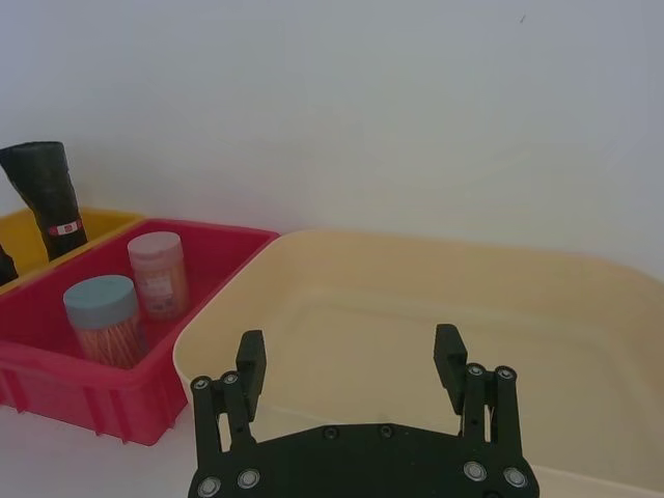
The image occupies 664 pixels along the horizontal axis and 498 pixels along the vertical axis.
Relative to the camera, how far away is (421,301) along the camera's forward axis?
432mm

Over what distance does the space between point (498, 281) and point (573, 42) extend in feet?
0.71

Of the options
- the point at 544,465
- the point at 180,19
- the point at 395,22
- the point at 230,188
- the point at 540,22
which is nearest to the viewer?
the point at 544,465

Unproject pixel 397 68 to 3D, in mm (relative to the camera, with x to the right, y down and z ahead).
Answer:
(57, -161, 363)

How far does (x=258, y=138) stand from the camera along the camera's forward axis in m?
0.43

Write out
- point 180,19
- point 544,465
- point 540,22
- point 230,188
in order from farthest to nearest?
point 230,188
point 180,19
point 540,22
point 544,465

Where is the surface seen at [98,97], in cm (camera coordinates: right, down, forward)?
(-26.7, -17.3, 45.8)

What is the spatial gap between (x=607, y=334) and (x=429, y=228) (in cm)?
19.1

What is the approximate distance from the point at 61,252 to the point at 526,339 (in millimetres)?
494

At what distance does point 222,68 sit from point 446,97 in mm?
222

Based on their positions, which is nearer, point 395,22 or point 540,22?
point 540,22

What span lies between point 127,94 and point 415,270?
0.37 m

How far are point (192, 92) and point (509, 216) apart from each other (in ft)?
1.14

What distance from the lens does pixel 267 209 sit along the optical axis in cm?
46.1

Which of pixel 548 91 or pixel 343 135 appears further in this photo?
pixel 343 135

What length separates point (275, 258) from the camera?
1.347ft

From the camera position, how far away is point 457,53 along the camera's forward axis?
34.5 cm

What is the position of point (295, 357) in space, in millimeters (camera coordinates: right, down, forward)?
(-35, 98, 370)

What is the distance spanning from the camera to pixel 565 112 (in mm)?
341

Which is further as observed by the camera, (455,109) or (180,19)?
(180,19)

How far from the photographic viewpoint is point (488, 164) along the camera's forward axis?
37.6cm

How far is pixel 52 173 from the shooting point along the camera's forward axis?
418 mm

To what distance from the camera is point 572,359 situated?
0.36 meters
